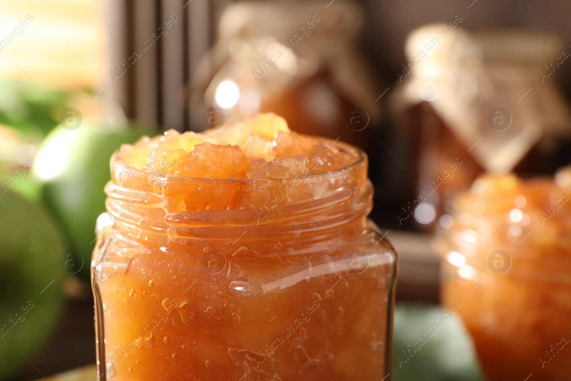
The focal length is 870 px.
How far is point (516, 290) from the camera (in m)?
0.300
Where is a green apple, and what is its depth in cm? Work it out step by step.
Location: (80, 179)
Edge pixels: (77, 274), (89, 124)
Apparent span = √((89 - 77)² + (274 - 124)²) = 150 px
True span ≈ 6.4 cm
Distance from the camera = focal length × true span / apparent span = 870 × 6.4 / 150 = 37.1 cm
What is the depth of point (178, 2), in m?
0.482
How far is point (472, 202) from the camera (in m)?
0.316
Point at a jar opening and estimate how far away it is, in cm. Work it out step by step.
Location: (239, 201)
Edge pixels: (107, 203), (370, 201)
Apparent span = √((370 - 107)² + (203 - 201)²) = 263 px
True span ≈ 6.1 cm
Distance from the camera = focal length × true span / apparent span = 870 × 6.1 / 263 = 20.2 cm
